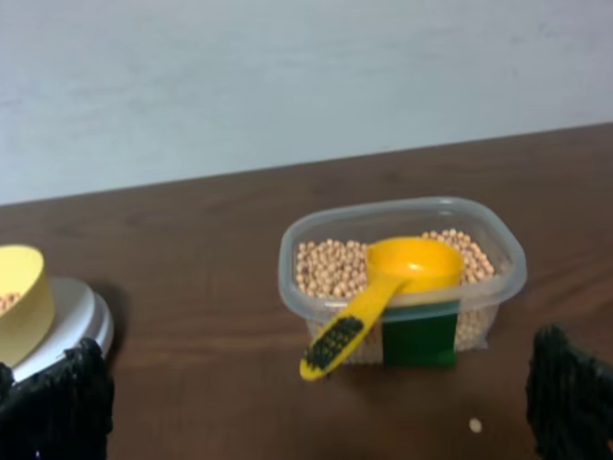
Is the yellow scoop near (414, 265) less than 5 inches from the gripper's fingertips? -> Nope.
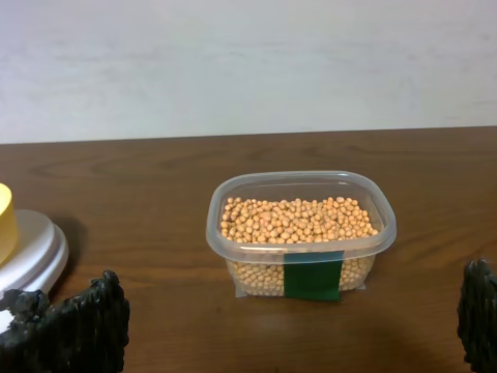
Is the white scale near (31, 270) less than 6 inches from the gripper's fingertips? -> Nope.
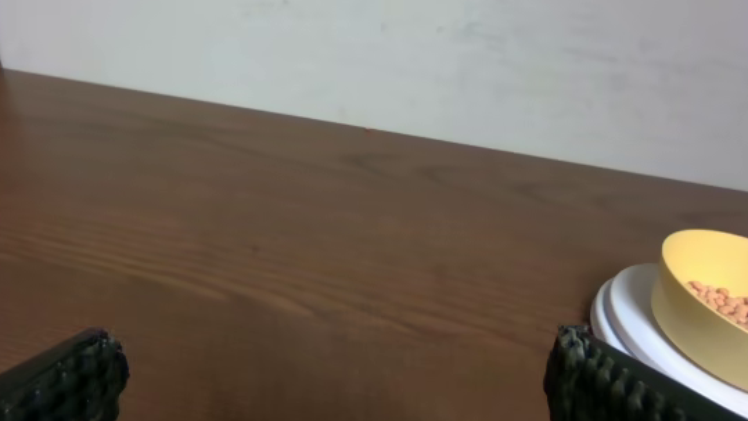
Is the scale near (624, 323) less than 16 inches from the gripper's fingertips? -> Yep.
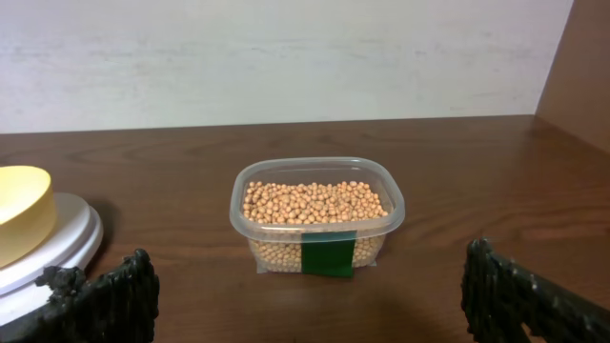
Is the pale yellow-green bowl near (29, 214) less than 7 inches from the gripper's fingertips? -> Nope.
